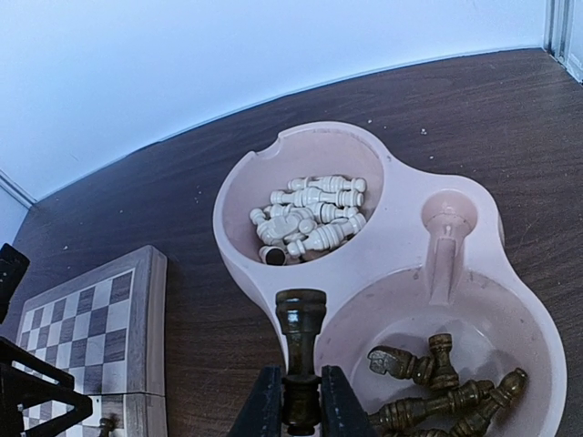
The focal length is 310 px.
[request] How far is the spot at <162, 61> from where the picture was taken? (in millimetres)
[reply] approximately 376mm
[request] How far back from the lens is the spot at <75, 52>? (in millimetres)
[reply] approximately 347mm
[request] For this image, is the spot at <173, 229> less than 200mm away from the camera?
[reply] no
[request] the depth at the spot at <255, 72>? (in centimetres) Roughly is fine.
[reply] approximately 39cm
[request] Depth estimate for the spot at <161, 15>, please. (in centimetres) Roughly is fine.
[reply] approximately 32cm
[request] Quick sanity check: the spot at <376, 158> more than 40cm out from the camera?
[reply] no
